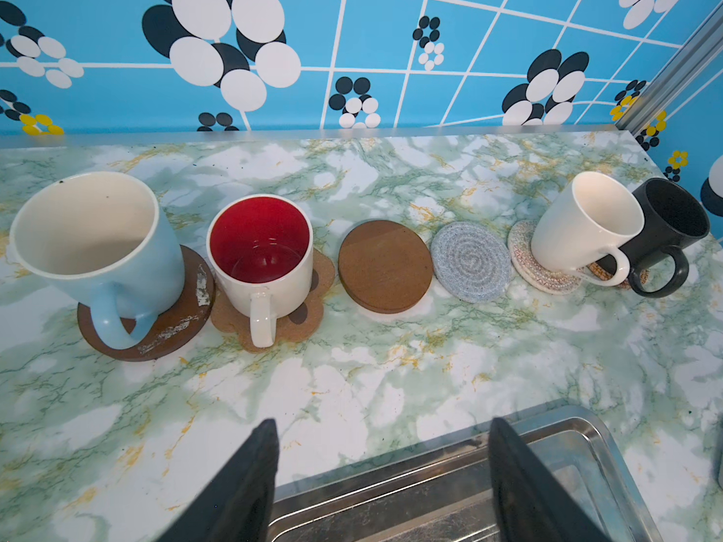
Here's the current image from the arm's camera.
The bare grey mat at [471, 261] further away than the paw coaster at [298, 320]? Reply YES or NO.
YES
